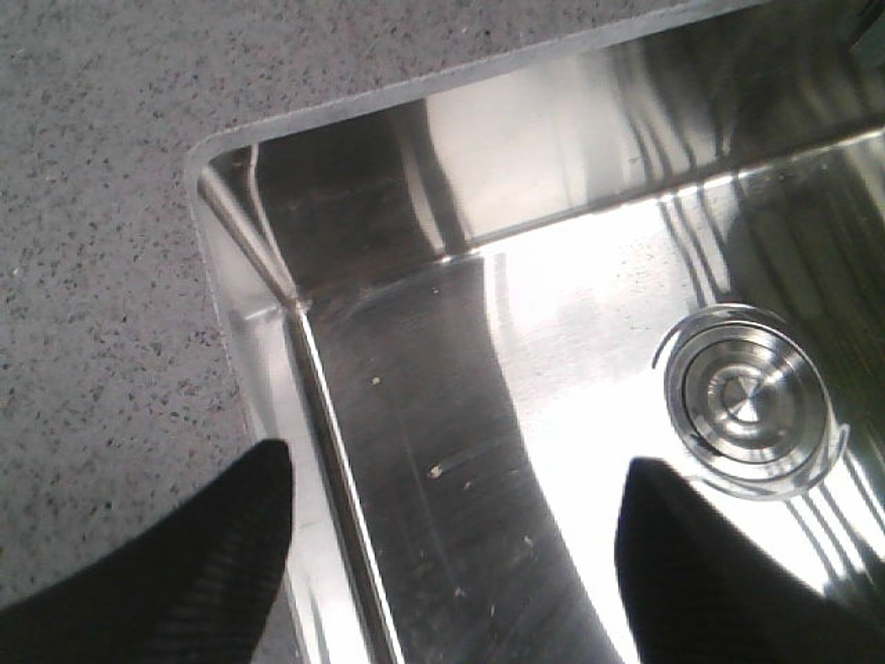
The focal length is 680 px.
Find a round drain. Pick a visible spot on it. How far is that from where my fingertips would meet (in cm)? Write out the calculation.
Where the fingertips would meet: at (424, 470), depth ~ 12.0 cm
Round drain: at (747, 401), depth ~ 46.0 cm
Forward = object depth - fingertip depth = 46.0 - 12.0 = 34.0 cm
Right of the fingertips ~ 21.7 cm
Down from the fingertips ~ 3.8 cm
Total distance = sqrt(forward**2 + right**2 + down**2) = sqrt(34.0**2 + 21.7**2 + 3.8**2) = 40.5 cm
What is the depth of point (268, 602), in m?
0.103
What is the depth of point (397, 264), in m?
0.460
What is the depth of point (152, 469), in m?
0.245
